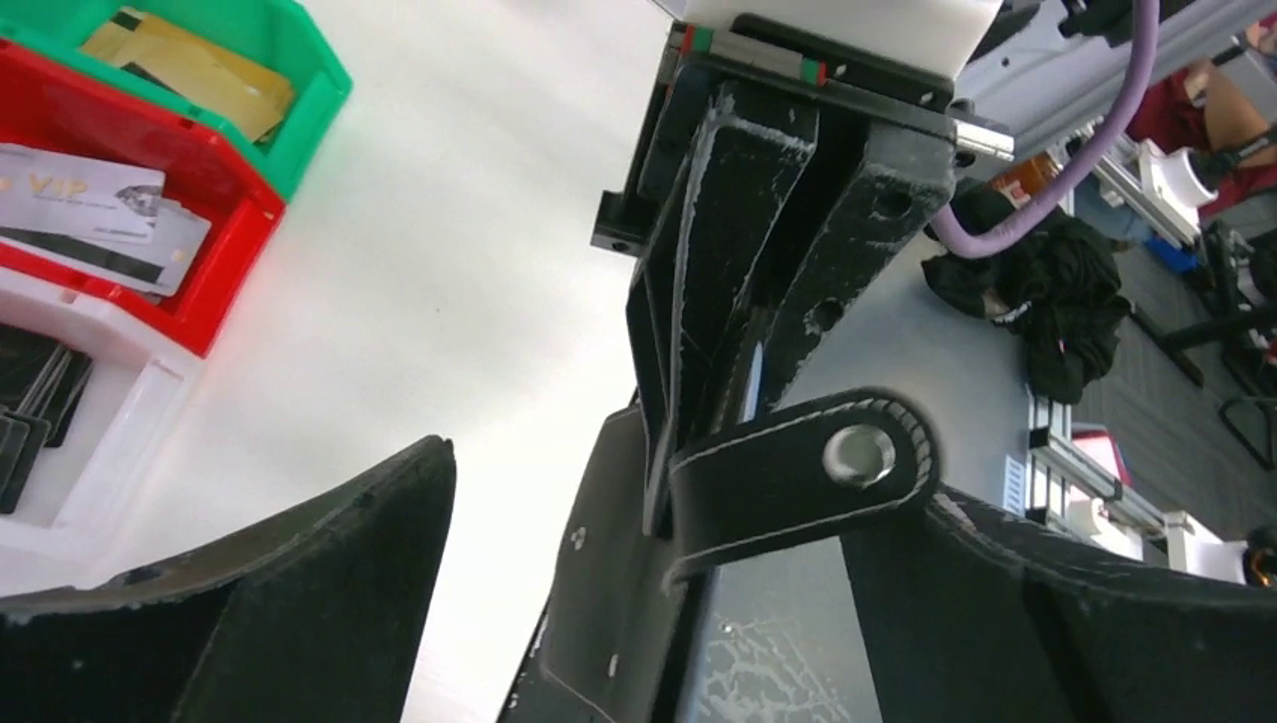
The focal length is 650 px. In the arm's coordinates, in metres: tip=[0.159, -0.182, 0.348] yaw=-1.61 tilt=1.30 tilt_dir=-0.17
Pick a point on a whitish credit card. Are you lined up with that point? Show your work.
Whitish credit card: pixel (77, 196)
Going straight down, the gripper lands at: (417, 566)
Offset right in the image ≈ -0.226 m
Offset up in the image ≈ 0.200 m
Image right, in the arm's axes = (cos(yaw), sin(yaw)) = (cos(-1.61), sin(-1.61)) = (-0.039, -0.999)
Image up, in the arm's axes = (-sin(yaw), cos(yaw)) = (0.999, -0.039)
Move = offset right × image right + offset up × image up = -0.226 × (-0.039, -0.999) + 0.200 × (0.999, -0.039) = (0.209, 0.218) m
Target = tip + move = (0.159, -0.182) + (0.209, 0.218) = (0.368, 0.036) m
Length of the move = √(0.209² + 0.218²) = 0.302 m
Lined up (within 0.02 m)? 0.302 ≥ 0.02, so no
